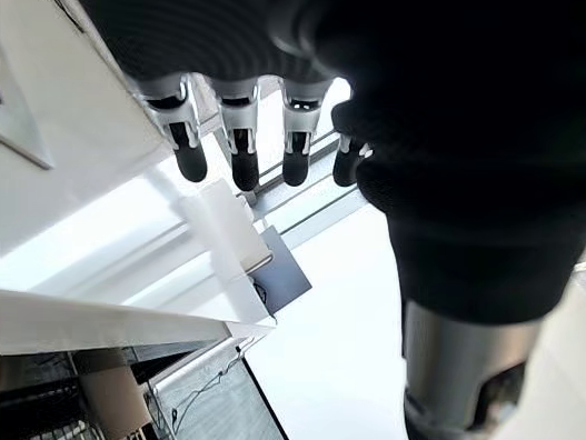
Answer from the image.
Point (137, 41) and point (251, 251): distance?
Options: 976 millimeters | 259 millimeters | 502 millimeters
976 millimeters
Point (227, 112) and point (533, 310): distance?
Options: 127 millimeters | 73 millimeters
127 millimeters
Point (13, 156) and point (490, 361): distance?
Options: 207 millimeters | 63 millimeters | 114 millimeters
207 millimeters
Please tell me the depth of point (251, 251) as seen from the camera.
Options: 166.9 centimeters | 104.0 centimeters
104.0 centimeters
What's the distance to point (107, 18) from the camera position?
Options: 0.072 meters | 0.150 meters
0.072 meters
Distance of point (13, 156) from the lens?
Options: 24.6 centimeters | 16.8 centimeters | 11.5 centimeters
16.8 centimeters
